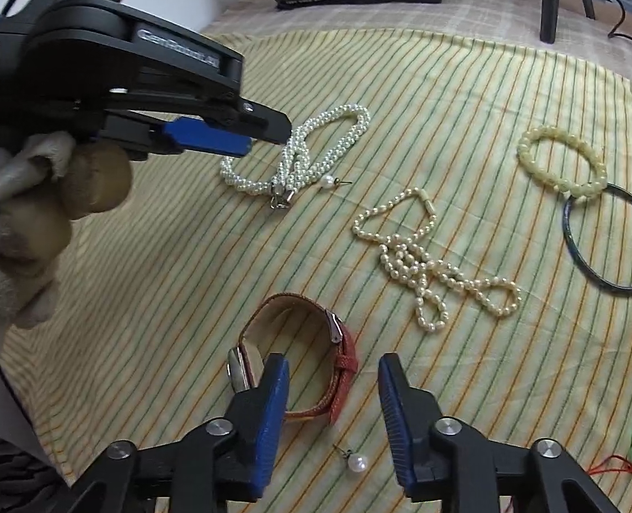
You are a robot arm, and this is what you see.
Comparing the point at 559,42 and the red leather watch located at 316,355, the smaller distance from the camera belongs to the red leather watch located at 316,355.
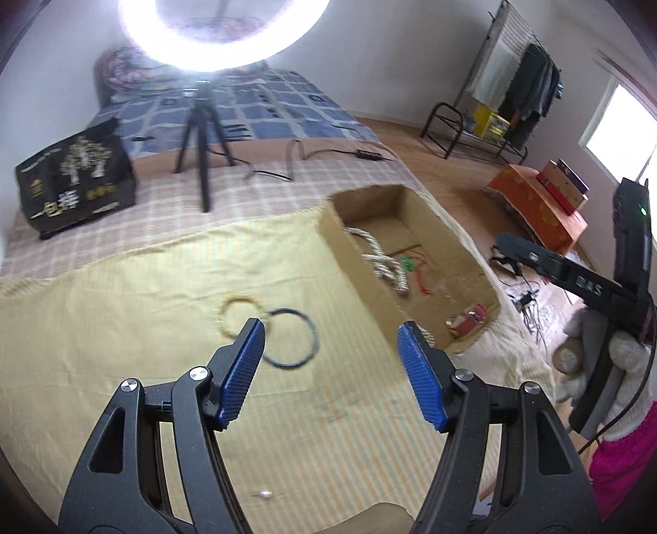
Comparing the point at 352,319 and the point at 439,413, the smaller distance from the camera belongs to the point at 439,413.
